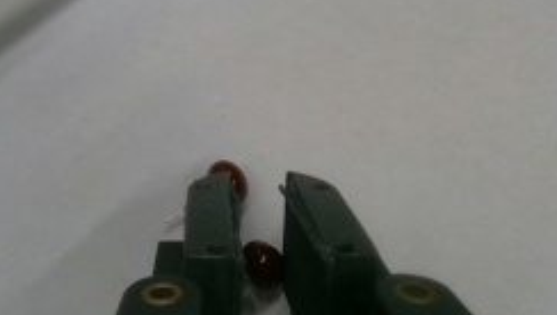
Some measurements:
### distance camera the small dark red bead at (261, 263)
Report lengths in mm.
About 98mm

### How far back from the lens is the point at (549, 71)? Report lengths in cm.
About 16.2cm

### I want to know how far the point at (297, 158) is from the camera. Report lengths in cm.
About 13.1cm

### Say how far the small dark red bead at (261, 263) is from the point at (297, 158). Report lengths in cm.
About 4.0cm

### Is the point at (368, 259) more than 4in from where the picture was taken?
No

